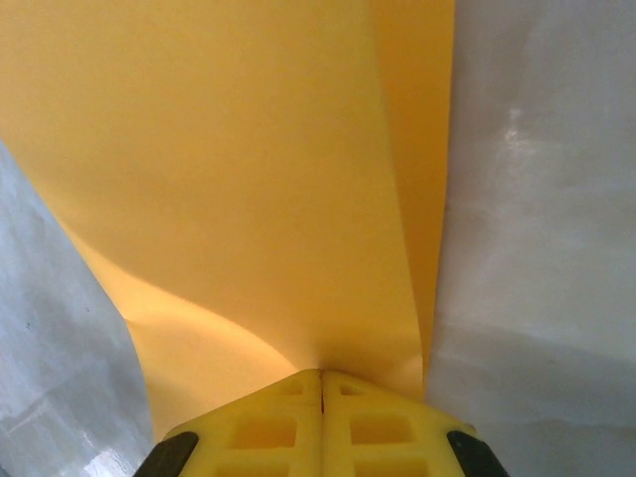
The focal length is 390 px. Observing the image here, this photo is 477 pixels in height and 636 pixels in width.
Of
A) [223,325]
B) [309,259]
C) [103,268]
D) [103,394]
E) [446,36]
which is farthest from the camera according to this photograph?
[103,394]

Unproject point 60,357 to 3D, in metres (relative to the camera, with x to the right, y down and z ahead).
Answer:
(-0.122, 0.054, 0.183)

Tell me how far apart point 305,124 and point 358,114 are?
11 mm

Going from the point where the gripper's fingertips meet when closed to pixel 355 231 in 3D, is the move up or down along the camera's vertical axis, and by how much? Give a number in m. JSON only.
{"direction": "up", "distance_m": 0.038}

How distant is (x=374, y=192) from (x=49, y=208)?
0.413ft

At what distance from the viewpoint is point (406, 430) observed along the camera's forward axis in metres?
0.068

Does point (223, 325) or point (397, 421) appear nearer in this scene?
point (397, 421)

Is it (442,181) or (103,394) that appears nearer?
(442,181)

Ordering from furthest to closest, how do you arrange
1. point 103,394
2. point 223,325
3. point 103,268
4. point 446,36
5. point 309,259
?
1. point 103,394
2. point 103,268
3. point 223,325
4. point 309,259
5. point 446,36

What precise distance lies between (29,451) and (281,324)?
0.278m

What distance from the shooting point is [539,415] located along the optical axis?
6.8 cm

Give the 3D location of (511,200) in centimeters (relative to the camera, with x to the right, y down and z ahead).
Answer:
(3.0, -0.7, 6.1)

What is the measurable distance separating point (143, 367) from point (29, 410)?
15.9cm

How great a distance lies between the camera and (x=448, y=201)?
0.218ft

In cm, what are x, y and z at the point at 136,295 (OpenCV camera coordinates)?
(-5.7, 1.7, 12.3)

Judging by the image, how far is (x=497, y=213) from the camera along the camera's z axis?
0.206 feet

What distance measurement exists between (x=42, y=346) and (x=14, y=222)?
0.214 feet

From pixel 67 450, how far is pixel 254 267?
0.687 ft

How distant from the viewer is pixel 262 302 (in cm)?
9.3

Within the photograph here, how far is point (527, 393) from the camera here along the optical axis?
0.068 meters

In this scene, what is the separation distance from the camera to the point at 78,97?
102 mm

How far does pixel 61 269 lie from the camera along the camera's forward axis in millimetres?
157

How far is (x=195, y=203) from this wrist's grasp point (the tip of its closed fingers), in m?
0.054

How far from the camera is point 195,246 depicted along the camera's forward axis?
0.099m

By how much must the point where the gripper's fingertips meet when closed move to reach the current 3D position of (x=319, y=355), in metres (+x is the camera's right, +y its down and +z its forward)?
(0.000, -0.010, -0.004)

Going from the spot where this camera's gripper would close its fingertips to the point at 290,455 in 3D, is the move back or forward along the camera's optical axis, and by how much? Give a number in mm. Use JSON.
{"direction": "back", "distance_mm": 35}

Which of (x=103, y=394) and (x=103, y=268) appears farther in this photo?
(x=103, y=394)
